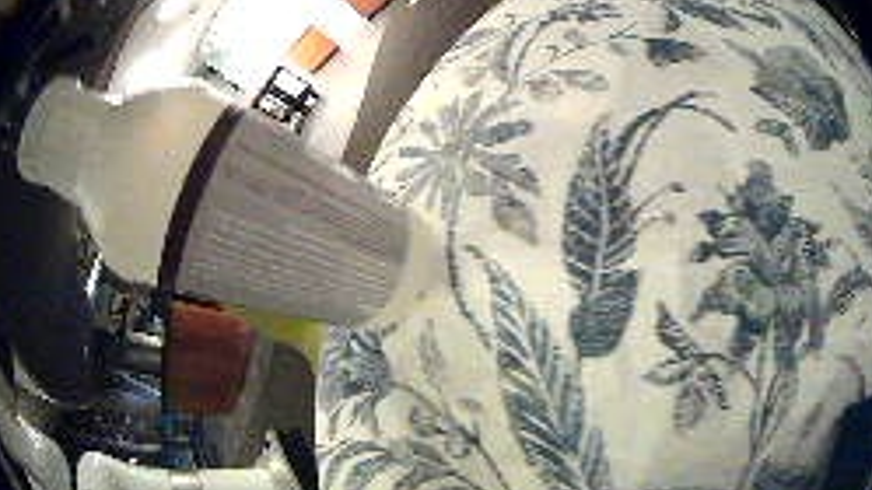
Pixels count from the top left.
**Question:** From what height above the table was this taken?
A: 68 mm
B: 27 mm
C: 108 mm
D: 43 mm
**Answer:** C

